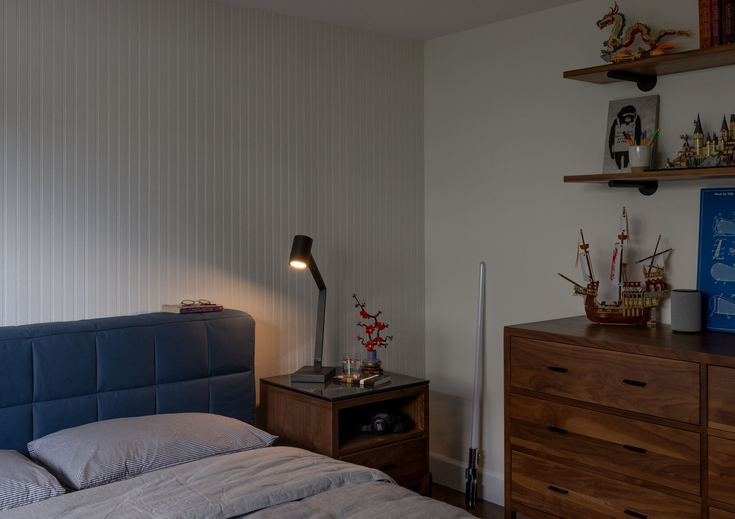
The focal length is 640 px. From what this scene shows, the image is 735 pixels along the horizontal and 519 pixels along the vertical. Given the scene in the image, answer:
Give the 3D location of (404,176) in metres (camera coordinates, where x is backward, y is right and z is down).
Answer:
(-3.61, 0.21, -0.47)

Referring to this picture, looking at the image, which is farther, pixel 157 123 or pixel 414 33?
pixel 414 33

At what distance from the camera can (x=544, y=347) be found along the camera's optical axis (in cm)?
251

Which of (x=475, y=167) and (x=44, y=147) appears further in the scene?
(x=475, y=167)

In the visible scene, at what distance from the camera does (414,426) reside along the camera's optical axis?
2922 mm

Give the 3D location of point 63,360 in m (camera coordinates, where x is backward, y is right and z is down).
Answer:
(-2.29, -1.09, 0.36)

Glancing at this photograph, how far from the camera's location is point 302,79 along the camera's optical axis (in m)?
3.19

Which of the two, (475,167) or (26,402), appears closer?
(26,402)

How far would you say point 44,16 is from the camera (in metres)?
2.44

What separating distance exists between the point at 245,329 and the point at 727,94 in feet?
7.16

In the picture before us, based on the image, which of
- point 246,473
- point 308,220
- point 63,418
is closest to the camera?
point 246,473

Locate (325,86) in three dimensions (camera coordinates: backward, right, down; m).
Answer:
(-3.28, -0.21, -0.88)

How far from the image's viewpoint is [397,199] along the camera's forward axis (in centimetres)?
358

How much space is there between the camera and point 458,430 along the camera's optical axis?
3.50 meters

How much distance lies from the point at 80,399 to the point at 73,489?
488 mm

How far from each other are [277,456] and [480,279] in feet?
5.31

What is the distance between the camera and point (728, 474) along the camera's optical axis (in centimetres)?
201

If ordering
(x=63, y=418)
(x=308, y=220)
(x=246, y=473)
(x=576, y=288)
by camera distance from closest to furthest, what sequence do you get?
1. (x=246, y=473)
2. (x=63, y=418)
3. (x=576, y=288)
4. (x=308, y=220)

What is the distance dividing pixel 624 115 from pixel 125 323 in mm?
2260

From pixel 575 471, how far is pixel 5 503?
190 centimetres

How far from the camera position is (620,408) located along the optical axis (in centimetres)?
228

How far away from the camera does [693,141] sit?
254cm

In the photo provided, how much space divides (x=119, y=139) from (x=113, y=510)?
1553 mm
